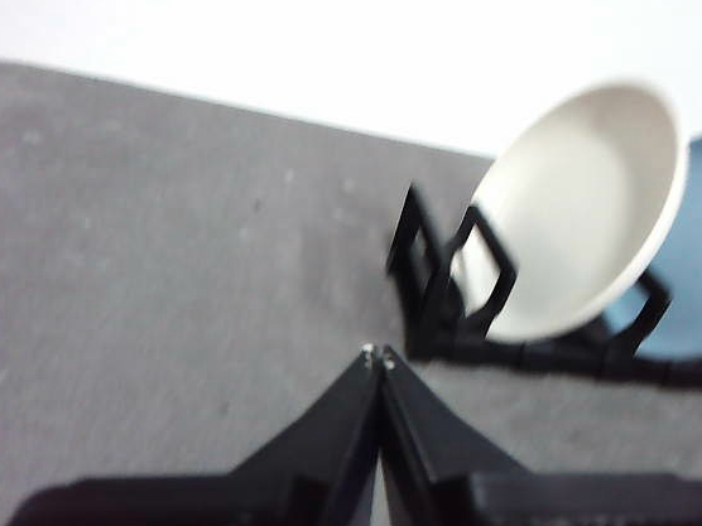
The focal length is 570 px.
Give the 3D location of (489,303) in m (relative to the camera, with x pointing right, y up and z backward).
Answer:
(0.095, -0.028, -0.390)

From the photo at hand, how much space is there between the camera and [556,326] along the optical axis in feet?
1.166

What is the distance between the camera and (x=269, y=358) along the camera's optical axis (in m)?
0.356

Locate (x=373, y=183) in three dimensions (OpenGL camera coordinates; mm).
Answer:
(25, 89, -635)

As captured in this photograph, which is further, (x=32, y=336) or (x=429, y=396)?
(x=32, y=336)

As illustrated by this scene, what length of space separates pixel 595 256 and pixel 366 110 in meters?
0.470

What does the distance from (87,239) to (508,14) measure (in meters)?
0.574

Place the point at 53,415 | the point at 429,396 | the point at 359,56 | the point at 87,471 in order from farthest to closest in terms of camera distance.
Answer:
the point at 359,56, the point at 53,415, the point at 87,471, the point at 429,396

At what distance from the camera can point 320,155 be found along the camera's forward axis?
0.670m

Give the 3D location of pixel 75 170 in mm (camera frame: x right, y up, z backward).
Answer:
(-236, 79, -505)

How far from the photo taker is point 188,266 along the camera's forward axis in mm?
420

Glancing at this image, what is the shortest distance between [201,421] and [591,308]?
22.6cm

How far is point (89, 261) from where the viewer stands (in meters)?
0.399

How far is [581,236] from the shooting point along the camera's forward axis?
0.396 m

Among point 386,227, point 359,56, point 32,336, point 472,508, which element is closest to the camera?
point 472,508

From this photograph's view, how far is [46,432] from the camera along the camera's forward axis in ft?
0.923

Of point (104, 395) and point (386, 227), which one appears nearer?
point (104, 395)

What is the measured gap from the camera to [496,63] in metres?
0.752

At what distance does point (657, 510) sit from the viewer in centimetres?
5.2

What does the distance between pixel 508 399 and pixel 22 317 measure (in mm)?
300

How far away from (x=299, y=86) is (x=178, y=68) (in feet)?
0.495

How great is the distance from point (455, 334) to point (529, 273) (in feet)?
0.279

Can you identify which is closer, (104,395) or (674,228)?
(104,395)
